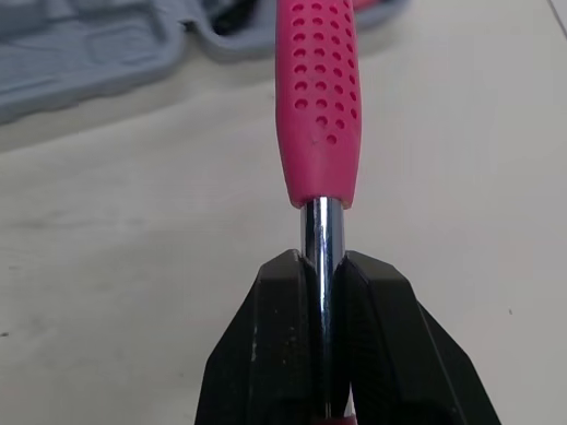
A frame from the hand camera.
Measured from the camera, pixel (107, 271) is 18.7 centimeters away.
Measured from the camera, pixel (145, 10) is 20.1 centimeters away.
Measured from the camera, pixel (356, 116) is 10.6 centimeters away.
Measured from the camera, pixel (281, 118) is 10.6 centimeters away.
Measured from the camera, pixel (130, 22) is 20.2 centimeters away.
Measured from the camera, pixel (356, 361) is 7.4 centimeters away.
